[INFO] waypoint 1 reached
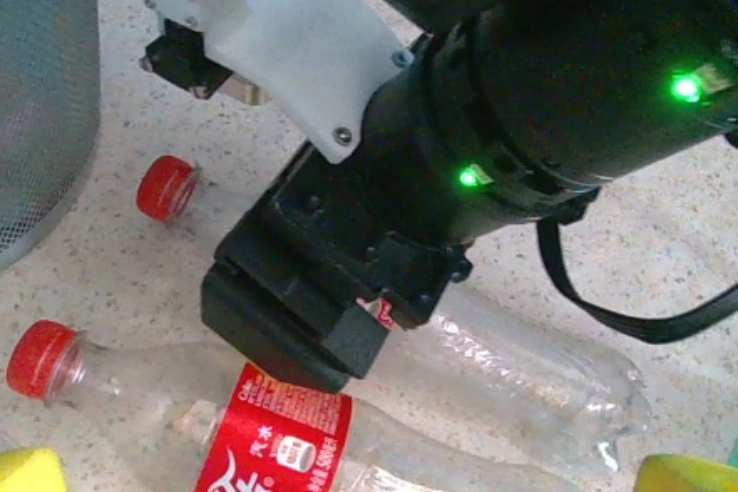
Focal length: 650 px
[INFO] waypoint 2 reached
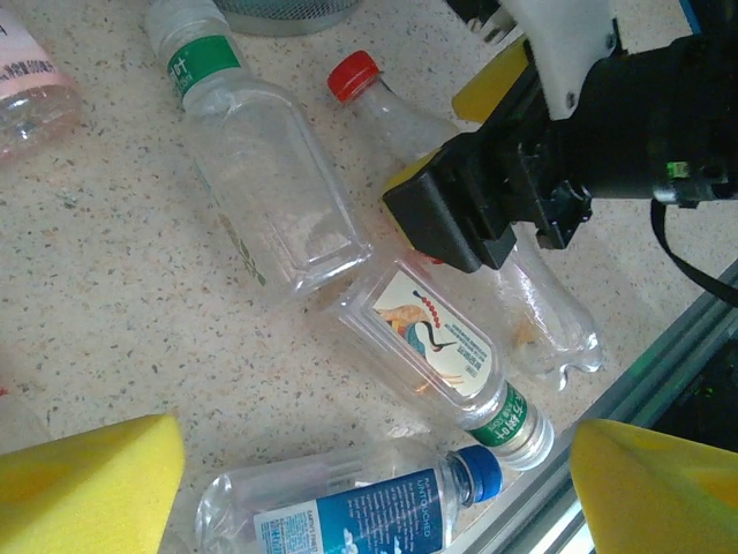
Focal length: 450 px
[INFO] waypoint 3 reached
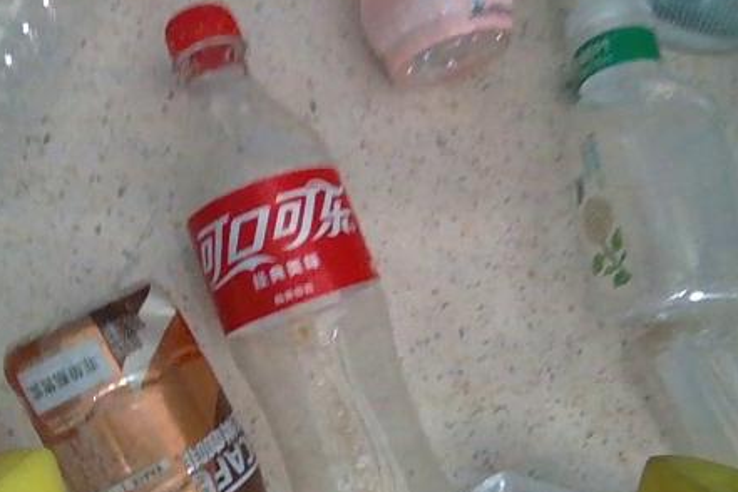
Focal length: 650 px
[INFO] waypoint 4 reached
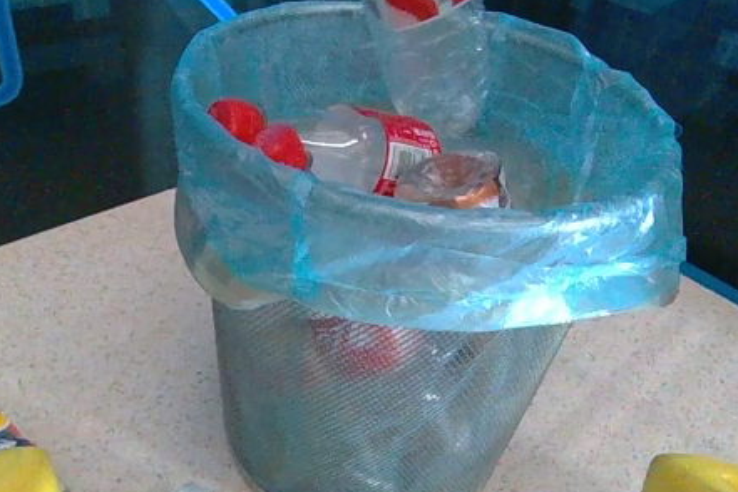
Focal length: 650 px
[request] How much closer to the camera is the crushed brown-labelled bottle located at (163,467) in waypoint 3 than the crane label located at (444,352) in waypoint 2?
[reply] 3.2 centimeters.
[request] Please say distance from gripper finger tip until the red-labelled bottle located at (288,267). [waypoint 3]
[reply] 13.2 centimeters.
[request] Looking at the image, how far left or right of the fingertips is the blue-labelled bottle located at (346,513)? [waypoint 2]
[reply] Left: 1.3 centimeters.
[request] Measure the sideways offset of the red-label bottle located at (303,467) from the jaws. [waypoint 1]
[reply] Left: 1.6 centimeters.
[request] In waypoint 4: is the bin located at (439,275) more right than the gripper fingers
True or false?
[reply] True.
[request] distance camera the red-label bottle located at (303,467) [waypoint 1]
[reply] 23.4 centimeters.
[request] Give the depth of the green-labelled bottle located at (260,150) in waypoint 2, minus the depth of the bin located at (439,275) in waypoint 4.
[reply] -4.2 centimeters.
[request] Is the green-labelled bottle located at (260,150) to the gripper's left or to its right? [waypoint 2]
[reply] Left.
